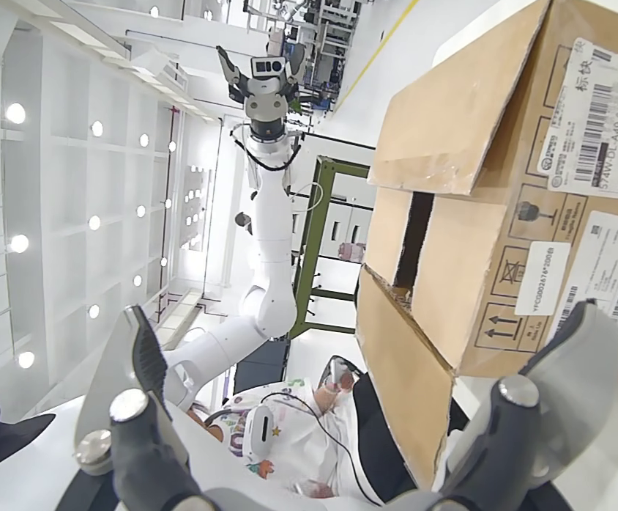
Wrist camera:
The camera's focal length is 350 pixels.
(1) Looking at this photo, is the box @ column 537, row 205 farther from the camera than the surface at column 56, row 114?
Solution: No.
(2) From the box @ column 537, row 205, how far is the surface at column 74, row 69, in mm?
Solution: approx 6524 millimetres
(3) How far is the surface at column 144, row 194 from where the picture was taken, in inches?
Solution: 274.8 inches.
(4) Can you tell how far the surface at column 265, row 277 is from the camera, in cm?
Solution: About 75.5 centimetres from the camera.
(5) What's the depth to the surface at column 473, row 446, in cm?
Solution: I'd estimate 6.7 centimetres.
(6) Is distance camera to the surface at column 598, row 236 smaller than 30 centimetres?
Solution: Yes.
